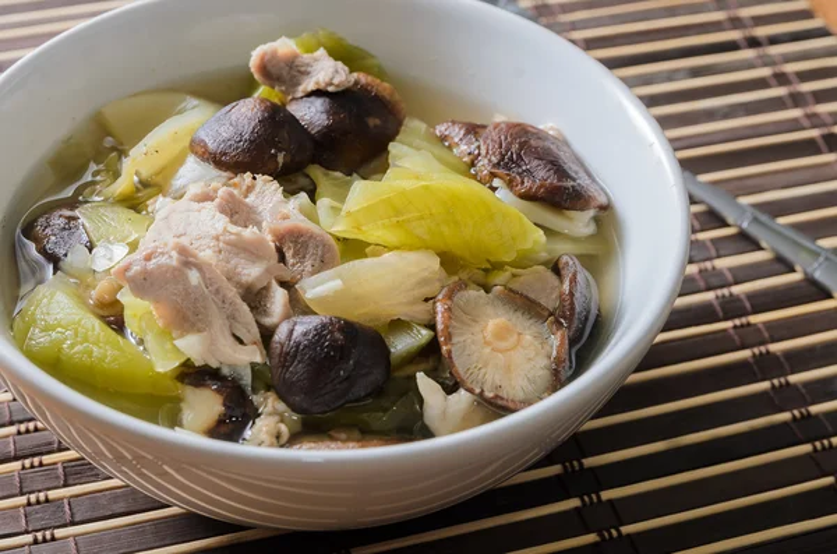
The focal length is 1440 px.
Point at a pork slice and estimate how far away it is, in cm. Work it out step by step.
Location: (193, 304)
Edge pixels: (136, 253), (261, 362)
Size in the image = √((261 - 136)² + (362 - 253)²) = 166 px
Actual size ≈ 3.7 cm
Distance from the camera = focal length × actual size / size in the image = 1440 × 3.7 / 166 = 32.1 cm
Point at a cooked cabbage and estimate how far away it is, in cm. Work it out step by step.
Location: (437, 215)
Edge pixels: (348, 198), (543, 235)
Size in the image = √((543 - 348)² + (235 - 198)²) = 198 px
Actual size ≈ 4.7 cm
Distance from the camera = focal length × actual size / size in the image = 1440 × 4.7 / 198 = 34.2 cm
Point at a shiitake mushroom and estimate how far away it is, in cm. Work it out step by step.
Location: (500, 345)
Edge pixels: (438, 296), (557, 388)
Size in the image = √((557 - 438)² + (388 - 296)²) = 150 px
Actual size ≈ 3.5 cm
Distance from the camera = focal length × actual size / size in the image = 1440 × 3.5 / 150 = 33.6 cm
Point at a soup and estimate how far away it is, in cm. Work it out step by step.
Location: (314, 257)
Edge pixels: (17, 253), (611, 261)
Size in the image = √((611 - 17)² + (261 - 253)²) = 594 px
Actual size ≈ 14.0 cm
Distance from the camera = focal length × actual size / size in the image = 1440 × 14.0 / 594 = 33.9 cm
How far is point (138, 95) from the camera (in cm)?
39.2
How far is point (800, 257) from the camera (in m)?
0.408
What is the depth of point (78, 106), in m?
0.379
